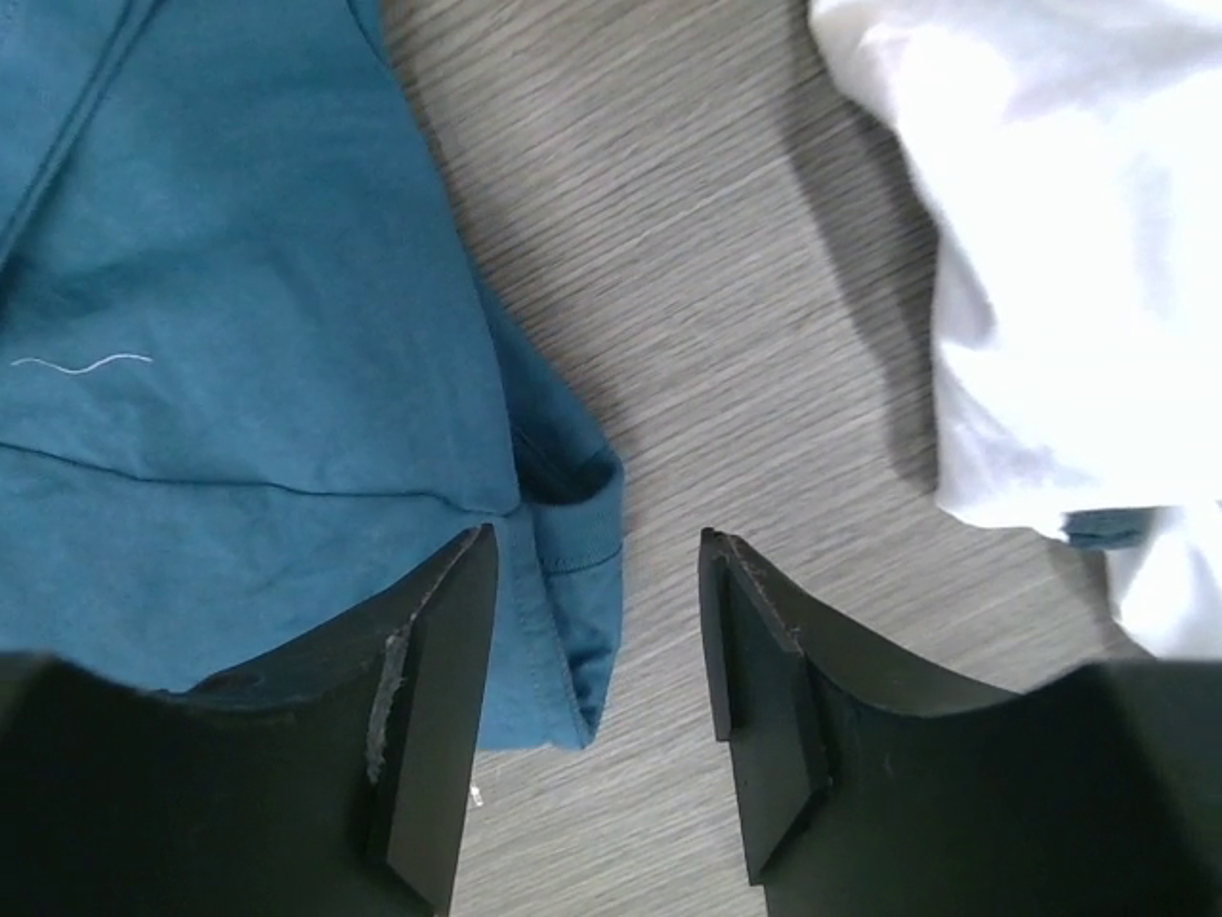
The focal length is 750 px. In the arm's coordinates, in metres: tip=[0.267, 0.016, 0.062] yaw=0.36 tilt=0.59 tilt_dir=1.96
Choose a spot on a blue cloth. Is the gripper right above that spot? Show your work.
Blue cloth: pixel (270, 386)
Where the gripper would land: (604, 491)
Offset right in the image ≈ -0.082 m
Offset up in the image ≈ 0.024 m
Image right, in the arm's axes = (cos(yaw), sin(yaw)) = (cos(0.36), sin(0.36)) = (0.936, 0.352)
Image up, in the arm's axes = (-sin(yaw), cos(yaw)) = (-0.352, 0.936)
Move = offset right * image right + offset up * image up = -0.082 * (0.936, 0.352) + 0.024 * (-0.352, 0.936) = (-0.085, -0.006) m
Target = tip + move = (0.267, 0.016) + (-0.085, -0.006) = (0.182, 0.010) m
Length of the move = sqrt((-0.085)^2 + (-0.006)^2) = 0.085 m
Lined up (within 0.02 m)? 0.085 >= 0.02, so no
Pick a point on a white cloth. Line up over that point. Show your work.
White cloth: pixel (1054, 123)
Where the gripper would land: (604, 491)
Offset right in the image ≈ 0.075 m
Offset up in the image ≈ 0.078 m
Image right, in the arm's axes = (cos(yaw), sin(yaw)) = (cos(0.36), sin(0.36)) = (0.936, 0.352)
Image up, in the arm's axes = (-sin(yaw), cos(yaw)) = (-0.352, 0.936)
Move = offset right * image right + offset up * image up = 0.075 * (0.936, 0.352) + 0.078 * (-0.352, 0.936) = (0.043, 0.099) m
Target = tip + move = (0.267, 0.016) + (0.043, 0.099) = (0.310, 0.115) m
Length of the move = sqrt(0.043^2 + 0.099^2) = 0.108 m
Lined up before moving (within 0.02 m)? 0.108 >= 0.02, so no
